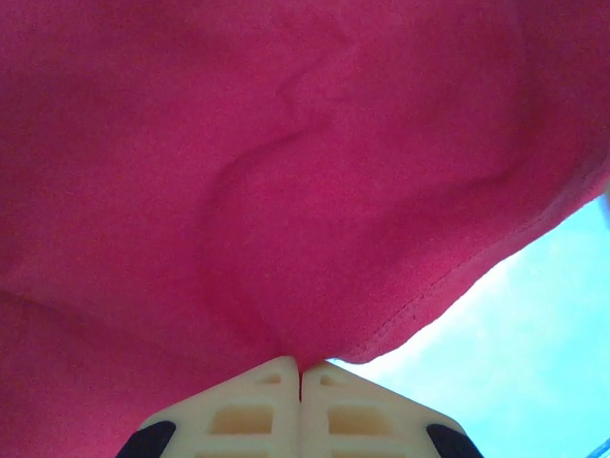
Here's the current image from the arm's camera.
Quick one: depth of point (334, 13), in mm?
142 mm
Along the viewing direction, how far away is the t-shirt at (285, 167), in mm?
141 mm
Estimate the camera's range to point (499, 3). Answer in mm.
143 mm
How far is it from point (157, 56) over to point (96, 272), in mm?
79 mm
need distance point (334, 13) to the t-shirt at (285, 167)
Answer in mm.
56 mm
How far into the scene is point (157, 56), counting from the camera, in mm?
143 mm
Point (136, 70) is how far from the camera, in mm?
142 mm
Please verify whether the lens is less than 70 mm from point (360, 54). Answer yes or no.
no
